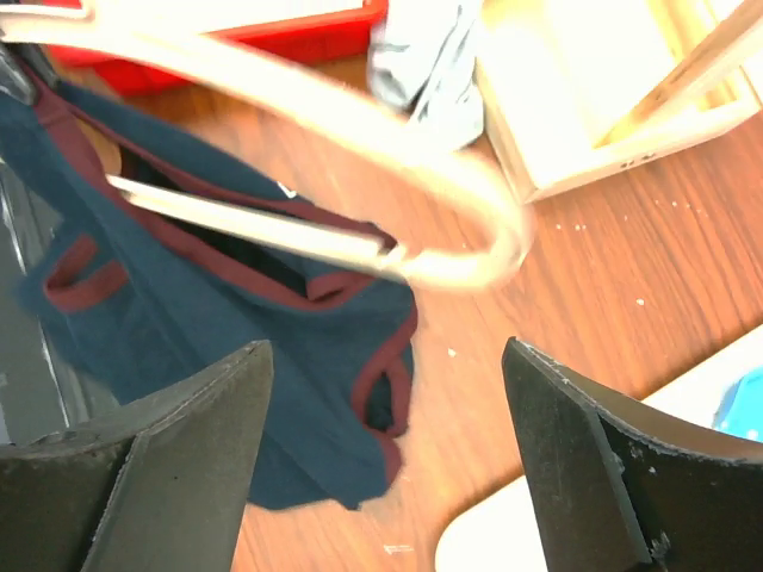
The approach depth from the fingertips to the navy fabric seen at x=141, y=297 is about 0.136 m.
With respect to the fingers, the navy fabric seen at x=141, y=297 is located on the left.
